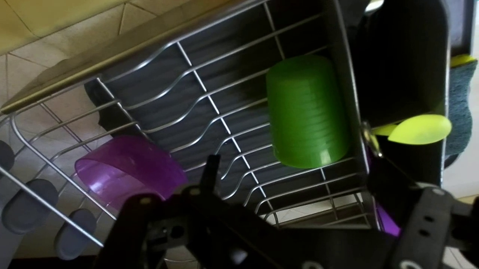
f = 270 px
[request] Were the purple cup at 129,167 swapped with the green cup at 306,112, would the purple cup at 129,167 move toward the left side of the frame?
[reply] no
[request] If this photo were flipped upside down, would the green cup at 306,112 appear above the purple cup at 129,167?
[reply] no
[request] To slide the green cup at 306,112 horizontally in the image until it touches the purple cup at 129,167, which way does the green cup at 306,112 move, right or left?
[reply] left
